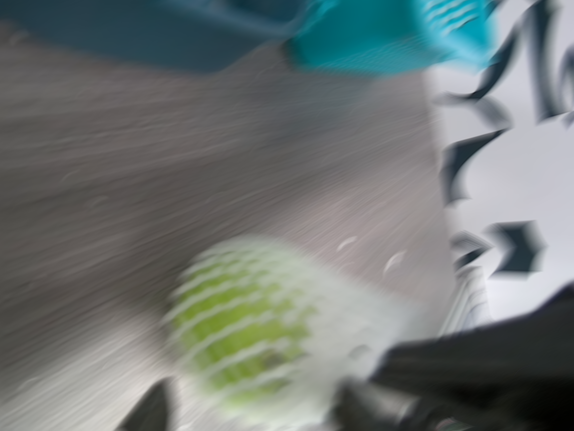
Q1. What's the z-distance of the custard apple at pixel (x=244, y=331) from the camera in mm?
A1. 114 millimeters

